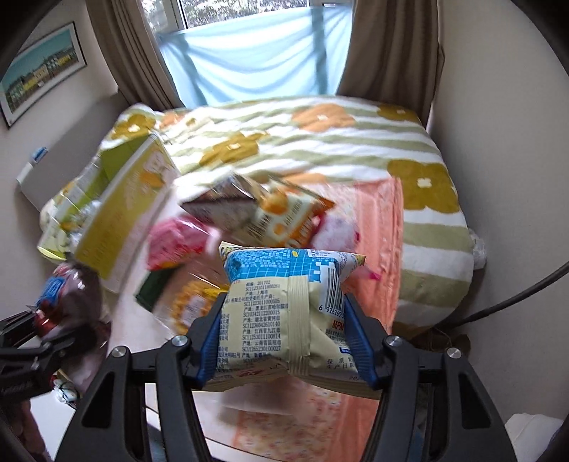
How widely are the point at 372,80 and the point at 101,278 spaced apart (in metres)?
1.391

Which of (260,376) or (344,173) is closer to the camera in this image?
(260,376)

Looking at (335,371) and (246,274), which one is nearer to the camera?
(335,371)

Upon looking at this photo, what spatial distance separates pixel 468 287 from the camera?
399 millimetres

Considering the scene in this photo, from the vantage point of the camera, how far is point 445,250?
1.397ft

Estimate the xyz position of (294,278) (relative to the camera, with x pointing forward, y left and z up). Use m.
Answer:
(0.093, -0.004, -0.016)

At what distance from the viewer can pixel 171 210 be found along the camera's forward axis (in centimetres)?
37.8

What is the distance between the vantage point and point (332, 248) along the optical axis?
0.767ft

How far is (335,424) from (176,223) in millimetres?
309

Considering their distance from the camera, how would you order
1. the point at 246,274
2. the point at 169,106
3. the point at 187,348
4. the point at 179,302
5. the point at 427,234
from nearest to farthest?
the point at 187,348 → the point at 246,274 → the point at 179,302 → the point at 427,234 → the point at 169,106

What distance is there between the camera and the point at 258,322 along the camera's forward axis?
81 millimetres

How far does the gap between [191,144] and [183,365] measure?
1.044 metres

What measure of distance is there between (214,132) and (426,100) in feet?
3.730

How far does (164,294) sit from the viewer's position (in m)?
0.281

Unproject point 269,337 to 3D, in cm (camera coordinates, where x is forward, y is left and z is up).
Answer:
(7.7, 0.6, -3.6)

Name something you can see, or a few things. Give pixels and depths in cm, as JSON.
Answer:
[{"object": "cream-and-blue packet", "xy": [285, 302], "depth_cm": 8.4}]

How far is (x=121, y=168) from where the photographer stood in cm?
41.1

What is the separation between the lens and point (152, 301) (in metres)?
0.273
